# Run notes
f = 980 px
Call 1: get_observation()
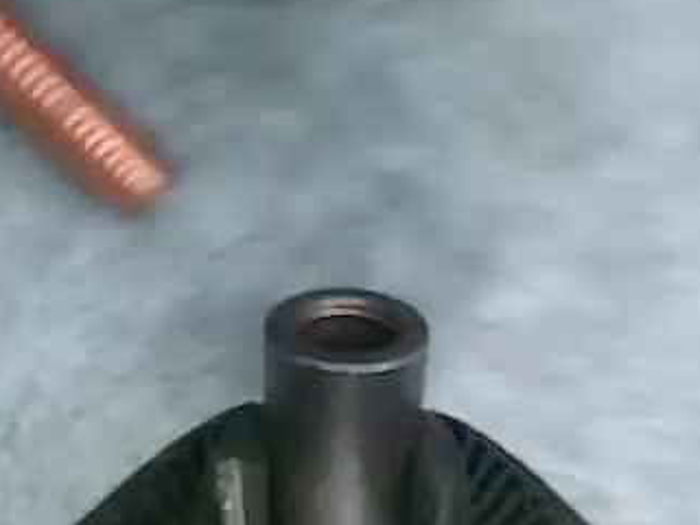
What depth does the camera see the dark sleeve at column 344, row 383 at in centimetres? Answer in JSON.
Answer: {"estimate_cm": 10.5}
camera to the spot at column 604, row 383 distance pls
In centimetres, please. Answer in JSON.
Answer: {"estimate_cm": 12.4}
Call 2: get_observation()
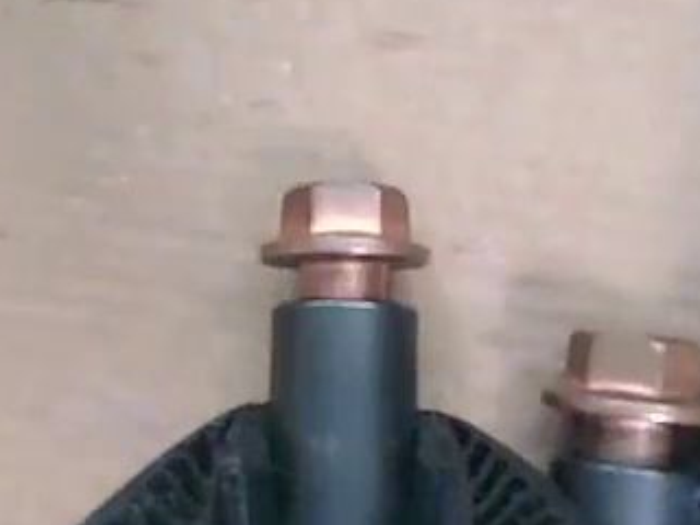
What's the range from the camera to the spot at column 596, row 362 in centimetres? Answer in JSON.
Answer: {"estimate_cm": 11.7}
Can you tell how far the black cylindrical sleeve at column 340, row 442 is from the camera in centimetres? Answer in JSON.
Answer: {"estimate_cm": 11.6}
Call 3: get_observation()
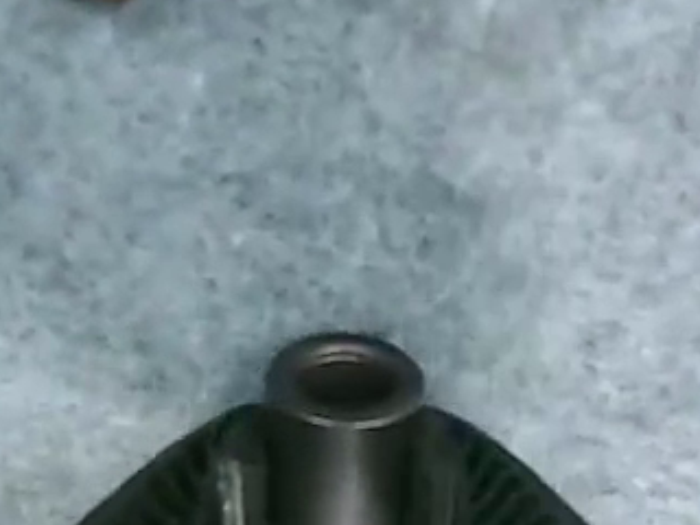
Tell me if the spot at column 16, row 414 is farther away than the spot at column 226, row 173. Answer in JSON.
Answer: {"estimate": true}
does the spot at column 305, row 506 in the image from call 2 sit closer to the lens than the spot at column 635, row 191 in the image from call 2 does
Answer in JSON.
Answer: {"estimate": true}
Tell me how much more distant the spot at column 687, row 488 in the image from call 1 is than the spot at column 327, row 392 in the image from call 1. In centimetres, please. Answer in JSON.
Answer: {"estimate_cm": 2.4}
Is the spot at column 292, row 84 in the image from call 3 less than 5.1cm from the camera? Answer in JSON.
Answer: {"estimate": false}
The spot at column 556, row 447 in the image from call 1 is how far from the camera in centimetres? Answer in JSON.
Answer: {"estimate_cm": 12.9}
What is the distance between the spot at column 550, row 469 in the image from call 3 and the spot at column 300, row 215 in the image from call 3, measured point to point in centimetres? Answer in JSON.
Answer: {"estimate_cm": 4.5}
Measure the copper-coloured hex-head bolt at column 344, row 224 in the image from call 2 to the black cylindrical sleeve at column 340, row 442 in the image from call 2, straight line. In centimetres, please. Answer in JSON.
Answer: {"estimate_cm": 2.6}
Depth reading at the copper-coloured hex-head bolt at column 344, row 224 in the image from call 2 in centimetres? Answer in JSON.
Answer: {"estimate_cm": 12.0}
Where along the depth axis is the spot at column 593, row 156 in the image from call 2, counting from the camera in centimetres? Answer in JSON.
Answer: {"estimate_cm": 13.8}
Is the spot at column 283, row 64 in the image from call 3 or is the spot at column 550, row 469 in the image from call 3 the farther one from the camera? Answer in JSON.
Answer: {"estimate": "spot at column 550, row 469 in the image from call 3"}
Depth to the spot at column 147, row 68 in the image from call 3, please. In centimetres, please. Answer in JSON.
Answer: {"estimate_cm": 10.4}
